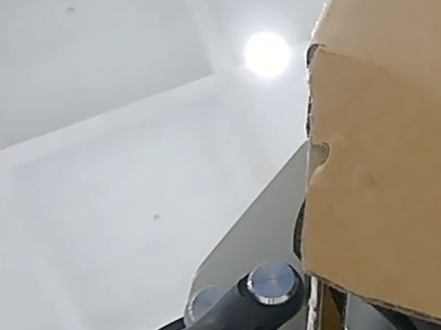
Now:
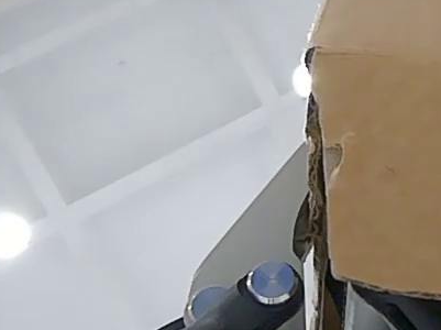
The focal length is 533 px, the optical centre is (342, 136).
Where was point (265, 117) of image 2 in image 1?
[216, 86]
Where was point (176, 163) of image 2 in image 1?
[118, 120]
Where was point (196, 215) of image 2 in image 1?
[133, 175]
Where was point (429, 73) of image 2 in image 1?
moved
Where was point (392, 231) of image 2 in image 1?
moved
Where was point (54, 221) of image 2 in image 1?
out of view
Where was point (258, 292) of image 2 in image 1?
on the gripper
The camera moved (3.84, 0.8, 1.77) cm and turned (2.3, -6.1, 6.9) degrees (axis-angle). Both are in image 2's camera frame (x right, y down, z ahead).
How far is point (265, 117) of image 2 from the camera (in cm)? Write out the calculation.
In image 1: (216, 86)
Lens distortion: small
Without the rotation = (216, 86) rotated by (-2.3, 6.1, -6.9) degrees = (271, 120)
Parallax in x = 271 - 265 = 6 px, too small to triangulate
Estimated depth ~ 373.3 cm
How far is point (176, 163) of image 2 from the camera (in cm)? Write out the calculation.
In image 1: (118, 120)
Lens distortion: small
Without the rotation = (118, 120) rotated by (-2.3, 6.1, -6.9) degrees = (183, 164)
Parallax in x = 183 - 176 = 7 px, too small to triangulate
Estimated depth ~ 364.0 cm
